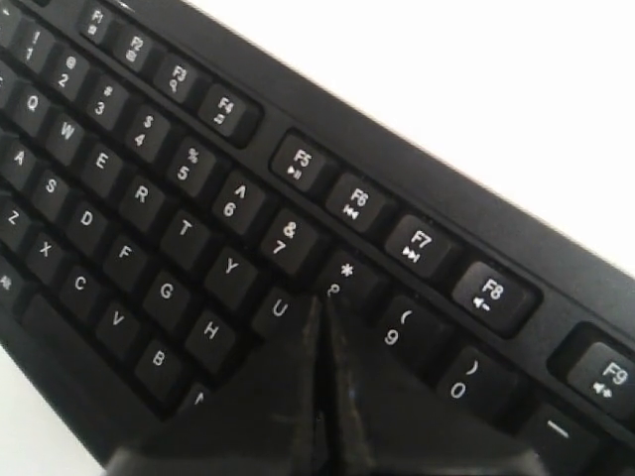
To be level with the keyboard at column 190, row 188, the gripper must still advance 3.9 cm.
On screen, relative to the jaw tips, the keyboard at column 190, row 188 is higher.
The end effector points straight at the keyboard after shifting 3.9 cm to the left and 3.1 cm up.
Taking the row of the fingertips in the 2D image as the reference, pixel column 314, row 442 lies below it.
